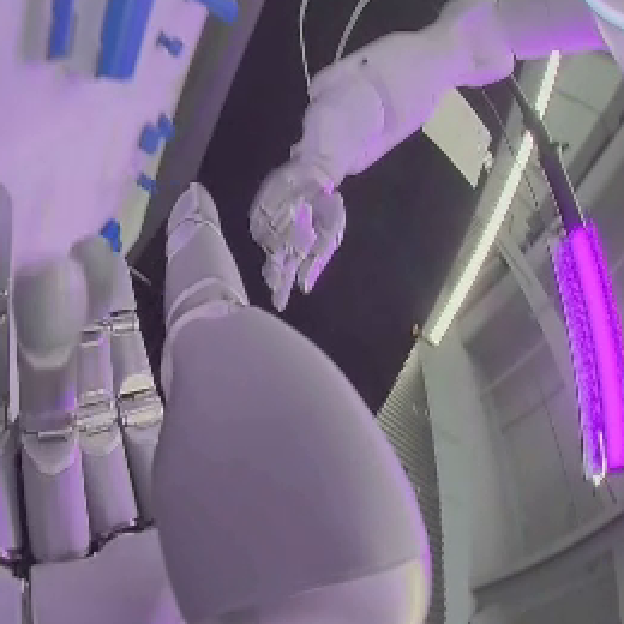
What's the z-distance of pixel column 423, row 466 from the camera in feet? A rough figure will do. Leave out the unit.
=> 6
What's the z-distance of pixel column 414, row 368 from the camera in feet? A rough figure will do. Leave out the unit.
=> 7
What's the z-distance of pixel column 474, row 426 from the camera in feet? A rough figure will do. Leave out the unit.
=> 8
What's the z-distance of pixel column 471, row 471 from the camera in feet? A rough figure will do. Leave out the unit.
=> 7
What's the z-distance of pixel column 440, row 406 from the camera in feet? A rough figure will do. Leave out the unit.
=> 7
